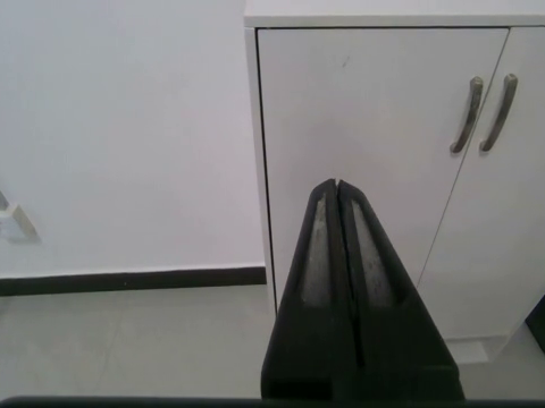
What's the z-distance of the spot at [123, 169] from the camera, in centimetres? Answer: Estimated at 70.4 centimetres.
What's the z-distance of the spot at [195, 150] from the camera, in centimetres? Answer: Estimated at 67.5 centimetres.
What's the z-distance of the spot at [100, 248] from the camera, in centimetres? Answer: Estimated at 84.0 centimetres.
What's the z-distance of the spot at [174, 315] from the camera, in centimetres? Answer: Estimated at 87.3 centimetres.
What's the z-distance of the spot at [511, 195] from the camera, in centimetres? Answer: Estimated at 43.5 centimetres.
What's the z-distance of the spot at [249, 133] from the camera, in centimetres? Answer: Estimated at 65.1 centimetres.
